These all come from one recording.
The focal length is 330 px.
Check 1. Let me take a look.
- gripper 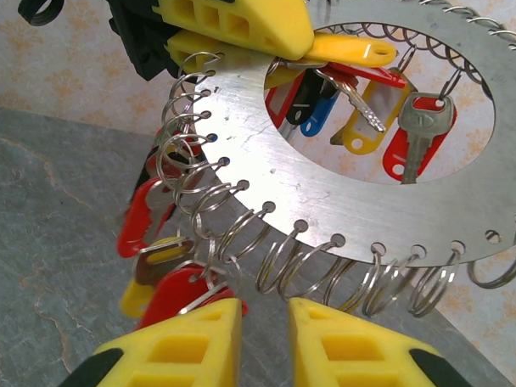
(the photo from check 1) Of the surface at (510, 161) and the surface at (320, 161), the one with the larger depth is the surface at (320, 161).
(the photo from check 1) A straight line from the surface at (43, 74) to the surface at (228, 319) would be 667 millimeters long.
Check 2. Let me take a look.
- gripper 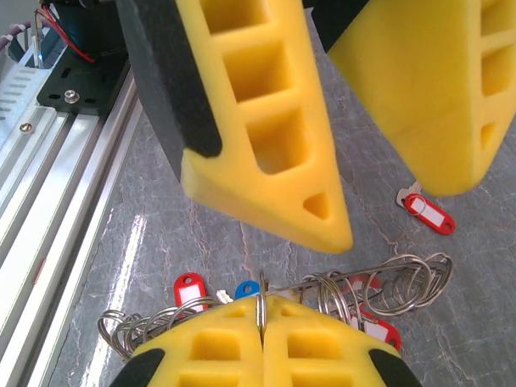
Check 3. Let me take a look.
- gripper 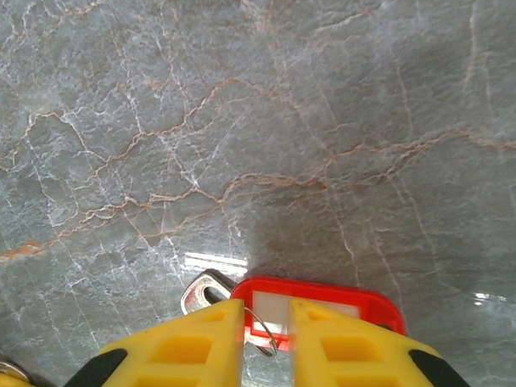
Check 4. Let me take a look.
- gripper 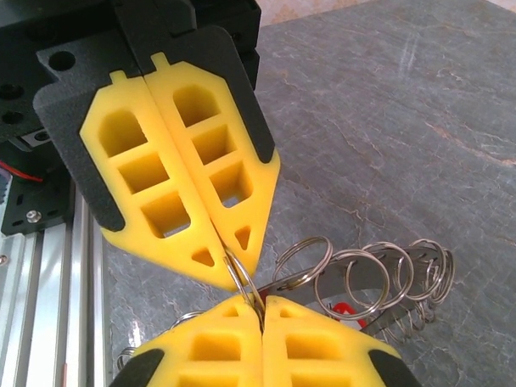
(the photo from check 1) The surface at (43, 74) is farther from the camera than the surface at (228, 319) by 503 millimeters.
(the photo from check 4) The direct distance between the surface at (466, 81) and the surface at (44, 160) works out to 544 millimeters.
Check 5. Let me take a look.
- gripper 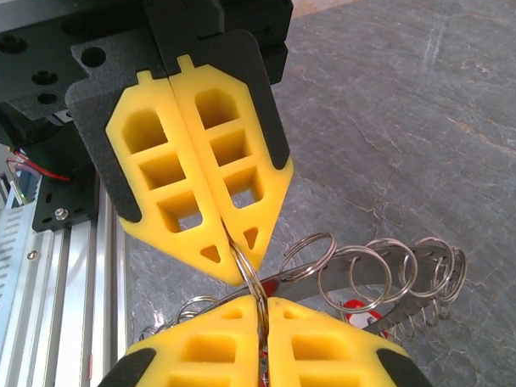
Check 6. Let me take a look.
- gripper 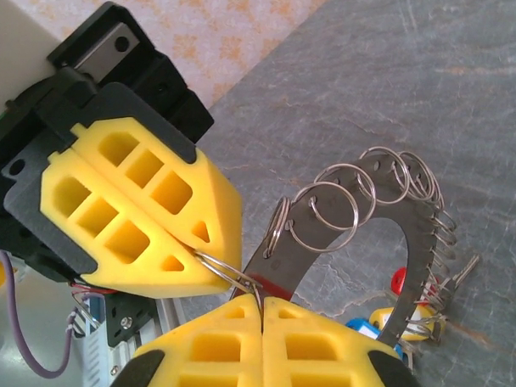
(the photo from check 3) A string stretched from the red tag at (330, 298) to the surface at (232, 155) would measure 47 millimeters.
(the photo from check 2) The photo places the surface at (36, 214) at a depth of 274 millimeters.
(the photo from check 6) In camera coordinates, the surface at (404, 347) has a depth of 222 millimeters.
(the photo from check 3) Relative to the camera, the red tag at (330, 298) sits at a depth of 89 millimeters.
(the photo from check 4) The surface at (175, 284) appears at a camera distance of 296 millimeters.
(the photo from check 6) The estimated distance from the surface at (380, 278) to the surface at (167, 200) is 213 millimeters.
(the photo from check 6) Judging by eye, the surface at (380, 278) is 263 millimeters from the camera.
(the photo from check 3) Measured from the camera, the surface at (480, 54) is 67 millimeters away.
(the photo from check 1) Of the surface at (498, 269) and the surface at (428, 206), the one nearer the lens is the surface at (428, 206).
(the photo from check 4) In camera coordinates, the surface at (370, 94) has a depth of 445 millimeters.
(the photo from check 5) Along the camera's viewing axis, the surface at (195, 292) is 297 millimeters out.
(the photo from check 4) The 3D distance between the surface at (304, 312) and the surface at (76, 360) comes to 262 millimeters.
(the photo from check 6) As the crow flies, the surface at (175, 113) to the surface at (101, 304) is 410 millimeters.
